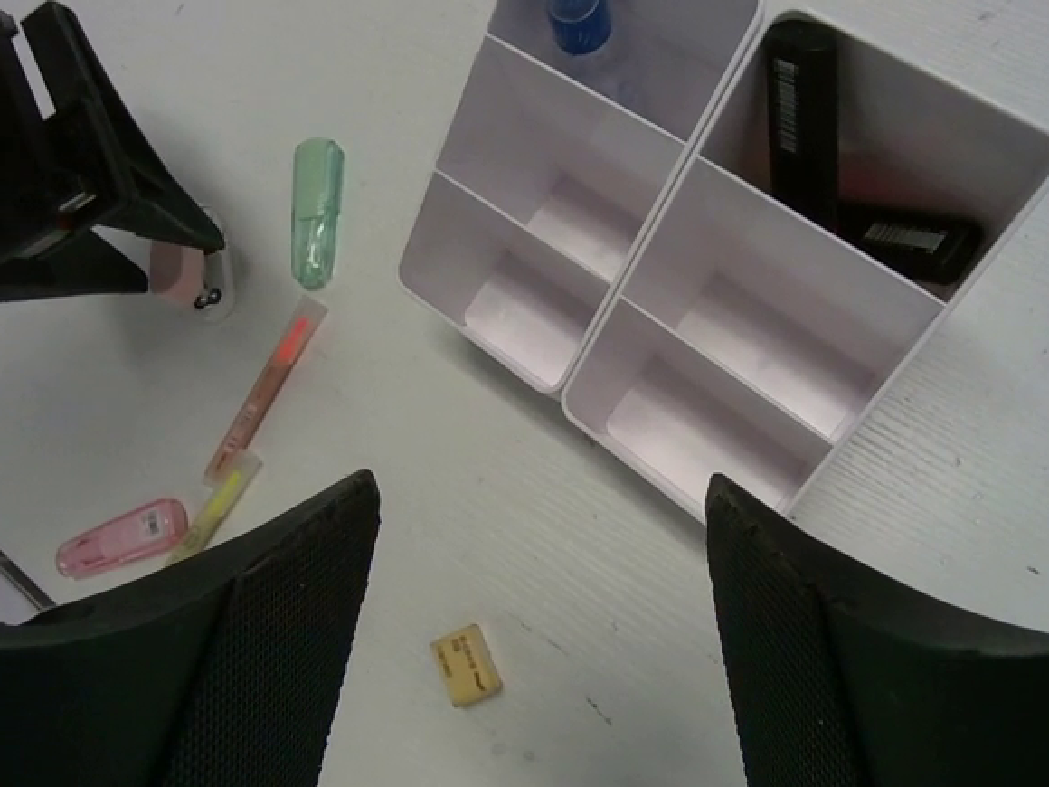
Q: What is the distance between the tan eraser at (467, 664) and the blue-capped tube at (574, 9), measured point to point in cm? Leave out the unit.
A: 28.3
Q: In the real world, how wide is the tan eraser in cm? Leave out the unit.
A: 2.5
Q: Which has more distance from the camera: the blue-capped tube or the tan eraser?
A: tan eraser
